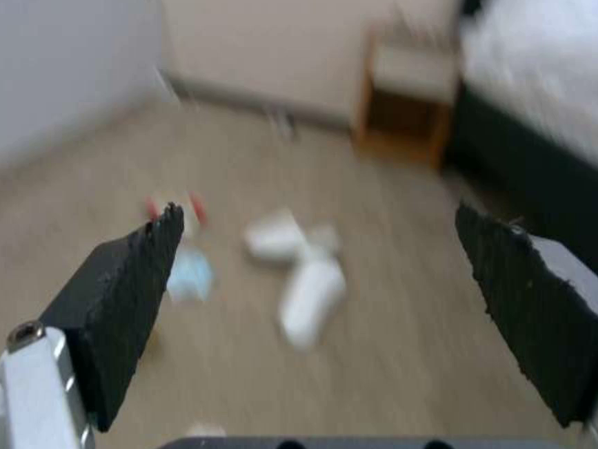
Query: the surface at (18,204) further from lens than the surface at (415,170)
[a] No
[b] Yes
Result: [a]
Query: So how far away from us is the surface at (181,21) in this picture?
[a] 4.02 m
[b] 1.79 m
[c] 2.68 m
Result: [b]
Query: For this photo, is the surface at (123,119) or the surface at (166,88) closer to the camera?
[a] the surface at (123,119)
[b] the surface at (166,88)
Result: [a]
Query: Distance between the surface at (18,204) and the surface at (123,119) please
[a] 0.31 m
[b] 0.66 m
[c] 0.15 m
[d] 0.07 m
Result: [b]
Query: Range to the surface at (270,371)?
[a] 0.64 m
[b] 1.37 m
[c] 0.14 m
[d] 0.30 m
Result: [a]
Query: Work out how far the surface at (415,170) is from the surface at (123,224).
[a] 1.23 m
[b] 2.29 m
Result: [a]
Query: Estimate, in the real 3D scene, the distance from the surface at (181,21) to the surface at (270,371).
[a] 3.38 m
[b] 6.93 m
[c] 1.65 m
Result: [c]
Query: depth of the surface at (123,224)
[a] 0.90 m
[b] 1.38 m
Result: [a]
